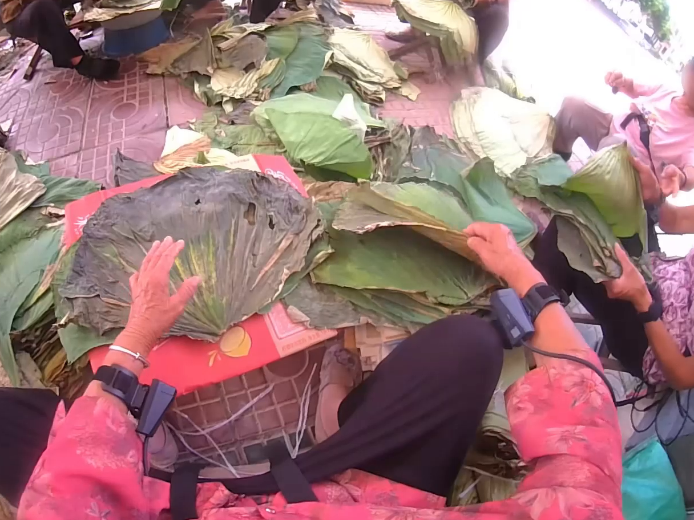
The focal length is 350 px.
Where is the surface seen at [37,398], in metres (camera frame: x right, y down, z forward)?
(-0.510, 0.243, 0.380)

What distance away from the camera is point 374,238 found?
2.084 ft

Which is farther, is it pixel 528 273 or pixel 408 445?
pixel 528 273

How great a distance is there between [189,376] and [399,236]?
1.437 feet

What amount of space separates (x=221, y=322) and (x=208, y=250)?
0.127 metres

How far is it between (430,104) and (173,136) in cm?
98.0

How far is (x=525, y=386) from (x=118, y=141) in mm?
1164

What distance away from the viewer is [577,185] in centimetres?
52.2

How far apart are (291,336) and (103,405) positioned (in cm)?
30.9

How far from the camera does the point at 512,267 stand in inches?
17.10

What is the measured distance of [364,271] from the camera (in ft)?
1.898

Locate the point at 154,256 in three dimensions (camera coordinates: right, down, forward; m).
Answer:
(-0.249, -0.004, 0.408)

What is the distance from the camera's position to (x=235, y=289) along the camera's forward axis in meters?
0.512

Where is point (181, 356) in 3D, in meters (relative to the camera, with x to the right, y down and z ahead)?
(-0.238, 0.143, 0.456)

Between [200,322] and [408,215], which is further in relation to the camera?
[408,215]

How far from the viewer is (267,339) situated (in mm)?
519

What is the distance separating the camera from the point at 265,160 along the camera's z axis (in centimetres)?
68.7

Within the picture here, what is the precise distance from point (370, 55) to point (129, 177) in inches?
40.38

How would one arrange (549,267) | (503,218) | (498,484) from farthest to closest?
(503,218)
(549,267)
(498,484)

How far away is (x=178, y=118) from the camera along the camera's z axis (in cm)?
94.6

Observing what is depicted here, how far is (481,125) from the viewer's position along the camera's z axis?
1185 mm

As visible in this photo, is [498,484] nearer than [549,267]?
Yes

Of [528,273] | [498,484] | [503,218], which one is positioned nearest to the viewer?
[528,273]
